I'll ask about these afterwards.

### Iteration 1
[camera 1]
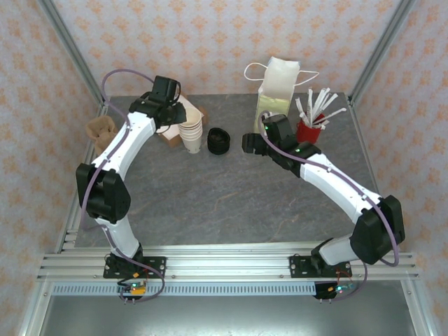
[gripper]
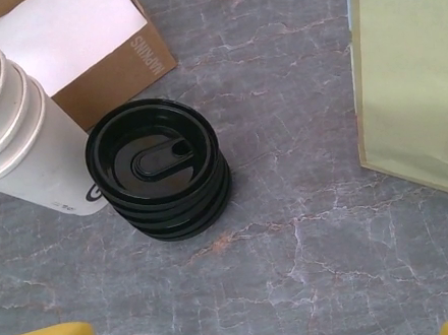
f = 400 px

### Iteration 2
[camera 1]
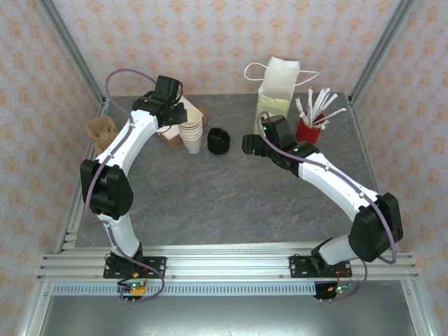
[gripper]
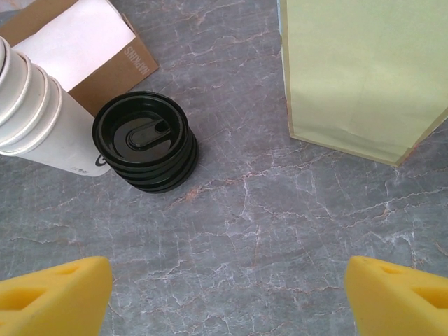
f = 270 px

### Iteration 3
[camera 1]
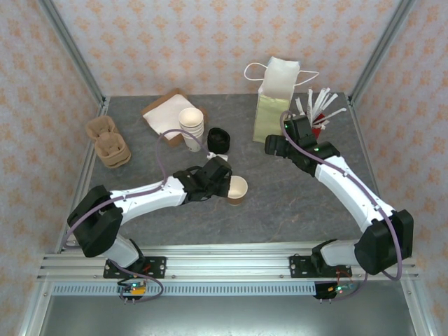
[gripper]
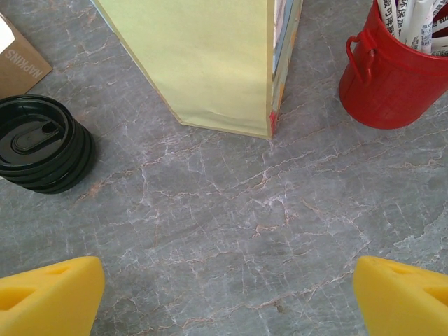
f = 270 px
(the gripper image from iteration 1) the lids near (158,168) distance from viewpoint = 29.4 cm
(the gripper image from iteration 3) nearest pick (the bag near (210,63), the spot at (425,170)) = the bag near (210,63)
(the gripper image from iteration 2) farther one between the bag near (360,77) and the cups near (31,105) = the cups
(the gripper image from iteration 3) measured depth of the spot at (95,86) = 35.9 cm
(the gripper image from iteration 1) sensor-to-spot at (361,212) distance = 28.8 cm
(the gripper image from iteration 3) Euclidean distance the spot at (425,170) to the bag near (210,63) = 23.5 cm
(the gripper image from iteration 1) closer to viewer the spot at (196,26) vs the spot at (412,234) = the spot at (412,234)
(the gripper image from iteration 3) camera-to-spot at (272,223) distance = 27.6 cm
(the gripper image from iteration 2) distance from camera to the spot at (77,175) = 35.8 cm
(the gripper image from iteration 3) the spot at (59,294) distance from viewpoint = 7.0 cm
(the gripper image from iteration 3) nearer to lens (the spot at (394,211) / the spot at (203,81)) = the spot at (203,81)
